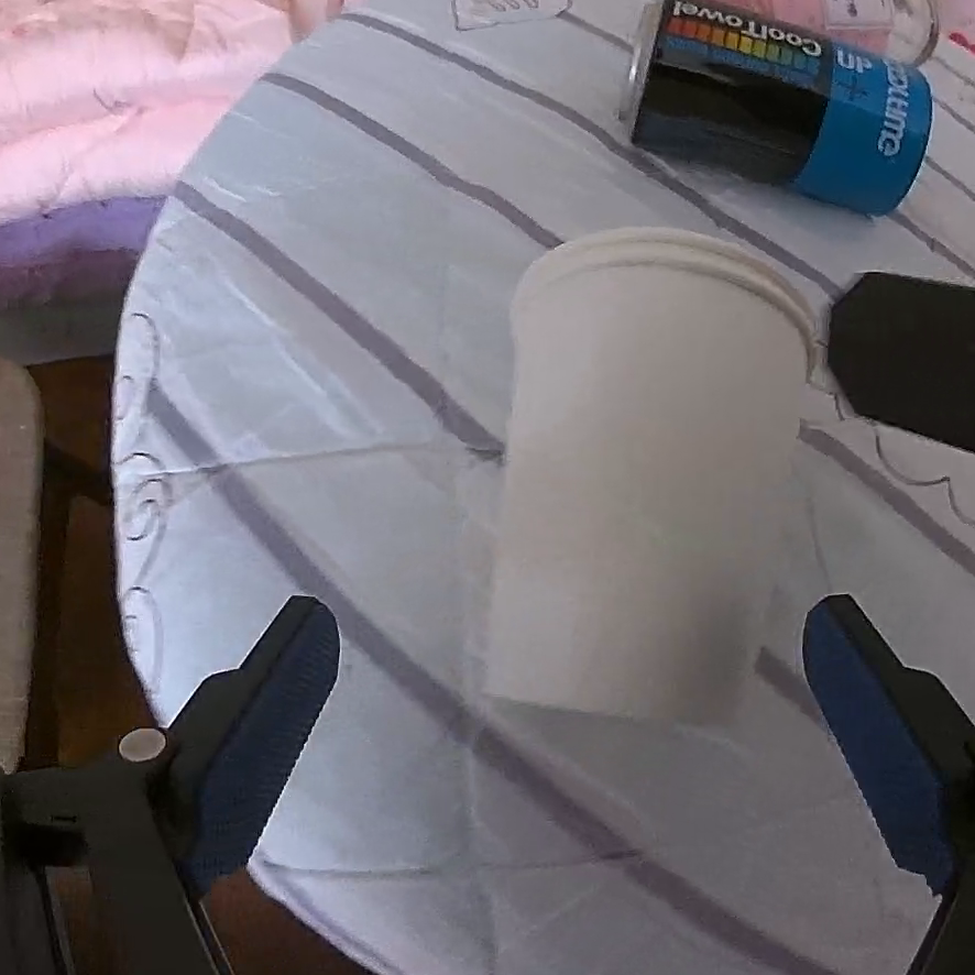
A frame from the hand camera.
What would you say the width of the white paper cup at pixel (664, 354) is? -> 55 millimeters or so.
Estimate the distance between the camera and the pink quilt at pixel (113, 21). -> About 538 millimeters.
